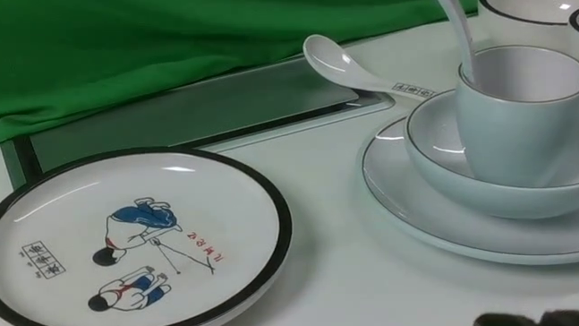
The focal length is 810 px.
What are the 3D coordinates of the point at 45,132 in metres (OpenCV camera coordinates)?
(-0.187, -0.023, 0.605)

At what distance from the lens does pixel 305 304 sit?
1.473ft

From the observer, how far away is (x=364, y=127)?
611mm

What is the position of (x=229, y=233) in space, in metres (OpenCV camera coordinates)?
(-0.036, 0.043, 0.490)

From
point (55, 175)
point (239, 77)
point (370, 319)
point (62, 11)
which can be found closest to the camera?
point (370, 319)

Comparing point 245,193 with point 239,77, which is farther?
point 239,77

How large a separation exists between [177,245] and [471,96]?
0.19 meters

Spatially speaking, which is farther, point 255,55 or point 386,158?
point 255,55

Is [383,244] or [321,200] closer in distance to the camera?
[383,244]

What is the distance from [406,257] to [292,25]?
0.923 feet

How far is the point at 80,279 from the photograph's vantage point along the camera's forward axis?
1.502 feet

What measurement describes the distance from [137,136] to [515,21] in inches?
11.75

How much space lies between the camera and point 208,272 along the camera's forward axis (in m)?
0.46

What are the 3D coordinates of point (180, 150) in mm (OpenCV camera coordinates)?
(-74, -9, 543)

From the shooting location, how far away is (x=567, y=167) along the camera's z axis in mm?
495

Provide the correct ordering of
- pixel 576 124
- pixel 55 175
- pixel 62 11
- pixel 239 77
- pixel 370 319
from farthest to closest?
pixel 239 77 → pixel 62 11 → pixel 55 175 → pixel 576 124 → pixel 370 319

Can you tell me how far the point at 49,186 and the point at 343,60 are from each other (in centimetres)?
26.8

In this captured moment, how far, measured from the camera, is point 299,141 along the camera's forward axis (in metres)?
0.60

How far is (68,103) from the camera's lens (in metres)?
0.62

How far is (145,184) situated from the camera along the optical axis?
21.00 inches

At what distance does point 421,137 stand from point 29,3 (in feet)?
1.00

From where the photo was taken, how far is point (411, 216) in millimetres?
497

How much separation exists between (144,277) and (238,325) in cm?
6.5
